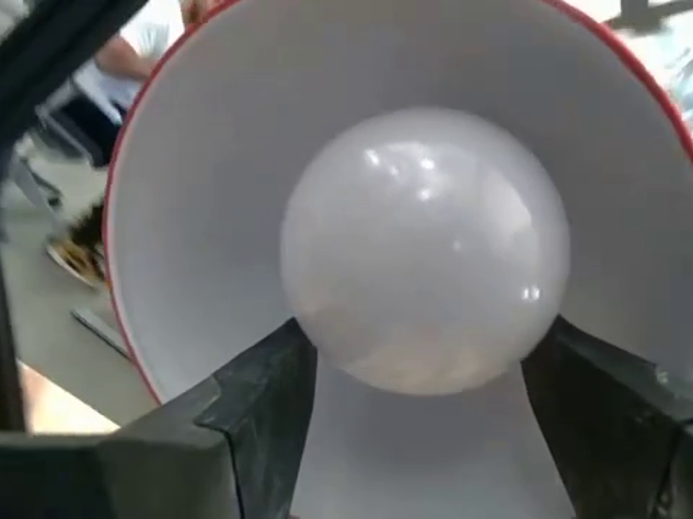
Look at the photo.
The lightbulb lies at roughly 8.1 centimetres from the camera.
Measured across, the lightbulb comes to 5.4 centimetres.
